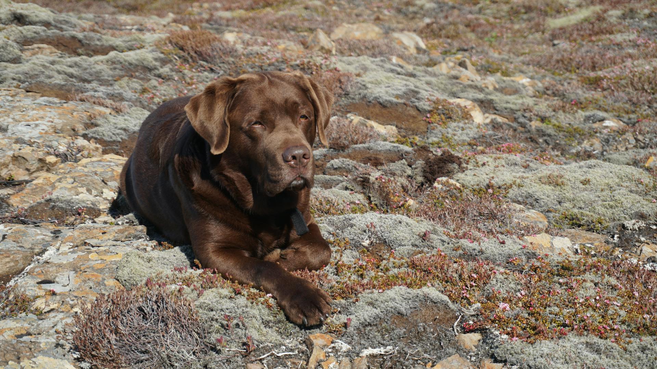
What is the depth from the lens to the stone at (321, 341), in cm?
343.8
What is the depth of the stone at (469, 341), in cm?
346.1
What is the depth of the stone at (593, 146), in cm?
863.3
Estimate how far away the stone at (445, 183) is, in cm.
653.9
